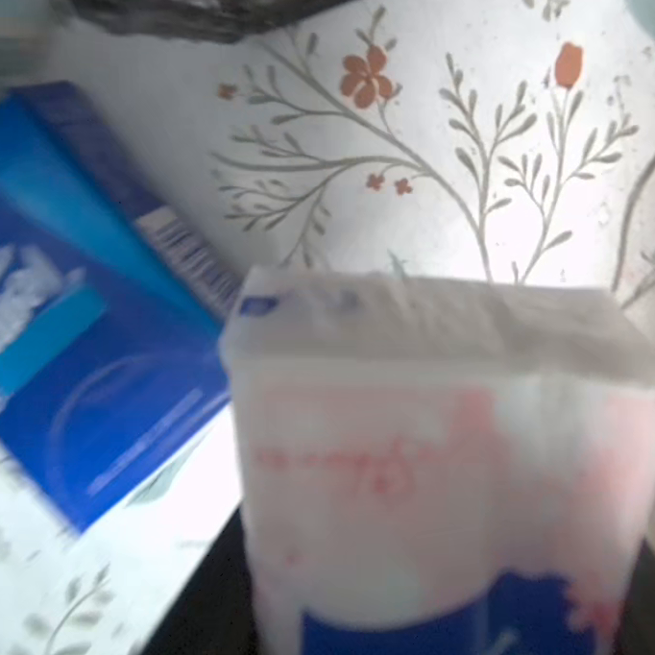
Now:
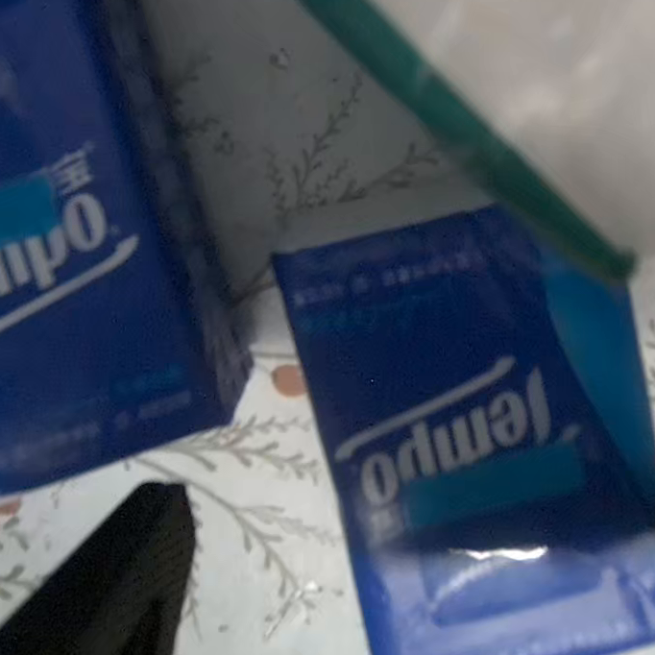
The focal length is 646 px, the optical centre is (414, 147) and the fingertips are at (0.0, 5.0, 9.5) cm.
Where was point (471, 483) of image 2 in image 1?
[32, 345]
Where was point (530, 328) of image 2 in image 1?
[5, 220]
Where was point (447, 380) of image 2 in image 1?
out of view
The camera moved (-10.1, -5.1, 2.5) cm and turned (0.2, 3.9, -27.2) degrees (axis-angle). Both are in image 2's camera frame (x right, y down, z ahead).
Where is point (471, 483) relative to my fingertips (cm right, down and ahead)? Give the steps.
Match in image 1: (32, 345)
Lens distortion: small
Corrected for the turn = (32, 345) rotated by (-0.2, -3.9, 27.2) degrees = (-81, 140)
Parallax in x = -81 - 471 = -552 px
Pixels from centre = -81 - 414 = -495 px
Depth = (focal length · move right - pixels from centre · move ahead) / parallax = (646 · (-10.1) - (-495) · 2.5) / (-552) = (-6524.6 - (-1237.5)) / (-552) = -5287.1 / (-552) = 9.6 cm
Right of the camera ≈ 0.8 cm
Down from the camera ≈ 4.7 cm
Offset = (right, down, depth) - fingertips = (0.8, 4.7, 9.6) - (0.0, 5.0, 9.5) = (0.8, -0.3, 0.1) cm
Between the fingers? yes
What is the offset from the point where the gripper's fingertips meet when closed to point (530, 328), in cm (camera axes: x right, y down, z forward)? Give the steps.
Match in image 1: (5, 220)
Lens distortion: small
Corrected for the turn = (5, 220) rotated by (-0.2, -3.9, 27.2) degrees = (-46, 11)
Parallax in x = -46 - 530 = -576 px
Pixels from centre = -46 - 414 = -460 px
Depth = (focal length · move right - pixels from centre · move ahead) / parallax = (646 · (-10.1) - (-460) · 2.5) / (-576) = (-6524.6 - (-1150)) / (-576) = -5374.6 / (-576) = 9.3 cm
Right of the camera = (x - centre x) · depth / focal length = (530 - 414) · 9.3 / 646 = 1.7 cm
Down from the camera = (y - centre y) · depth / focal length = (328 - 147) · 9.3 / 646 = 2.6 cm
Offset = (right, down, depth) - fingertips = (1.7, 2.6, 9.3) - (0.0, 5.0, 9.5) = (1.7, -2.4, -0.2) cm
Between the fingers? no
